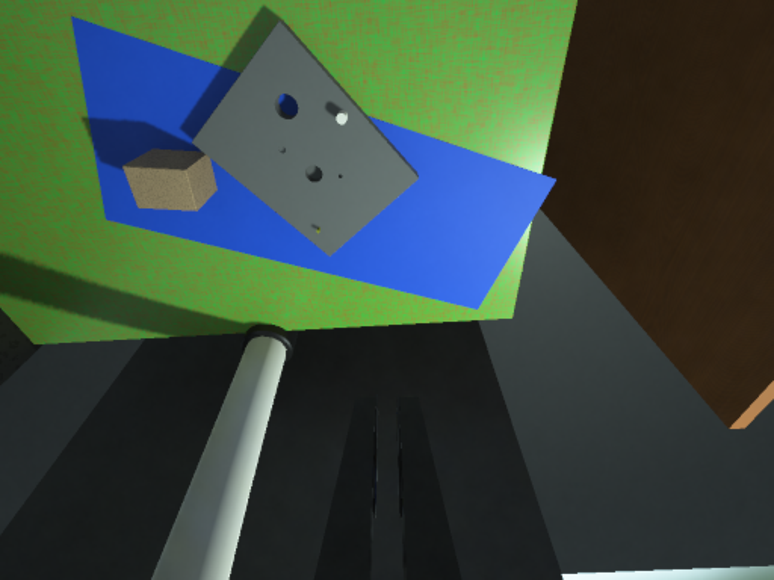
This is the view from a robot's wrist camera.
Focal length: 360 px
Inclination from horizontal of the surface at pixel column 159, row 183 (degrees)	0 degrees
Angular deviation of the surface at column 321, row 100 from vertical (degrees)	90 degrees
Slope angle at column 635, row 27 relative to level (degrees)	90 degrees
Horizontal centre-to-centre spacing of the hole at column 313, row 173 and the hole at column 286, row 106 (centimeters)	8 centimeters
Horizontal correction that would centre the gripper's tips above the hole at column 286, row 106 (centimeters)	11 centimeters
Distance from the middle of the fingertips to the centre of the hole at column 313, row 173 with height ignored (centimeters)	9 centimeters
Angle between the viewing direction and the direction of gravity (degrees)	37 degrees
